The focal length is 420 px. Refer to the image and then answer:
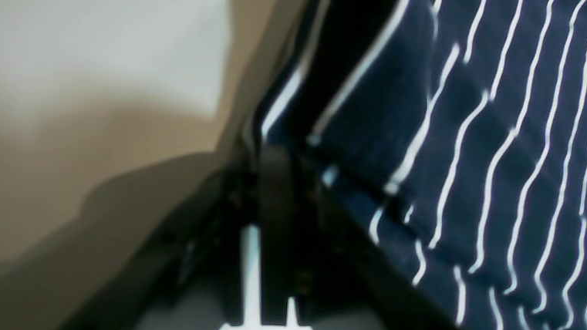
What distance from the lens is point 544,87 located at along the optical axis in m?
0.27

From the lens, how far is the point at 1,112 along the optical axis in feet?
0.29

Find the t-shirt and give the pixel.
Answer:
[520, 146]

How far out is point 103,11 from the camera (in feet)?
0.34

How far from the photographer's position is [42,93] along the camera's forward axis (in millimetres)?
92

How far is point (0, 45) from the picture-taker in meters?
0.09

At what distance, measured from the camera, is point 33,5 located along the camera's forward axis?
0.307ft

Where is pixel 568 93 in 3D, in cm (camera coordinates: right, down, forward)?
(18.0, -4.6, 29.1)

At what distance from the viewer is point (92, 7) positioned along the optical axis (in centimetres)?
10.1

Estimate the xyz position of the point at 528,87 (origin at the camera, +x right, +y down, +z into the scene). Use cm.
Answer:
(13.7, -4.5, 25.8)

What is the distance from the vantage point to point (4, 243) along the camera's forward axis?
84 mm
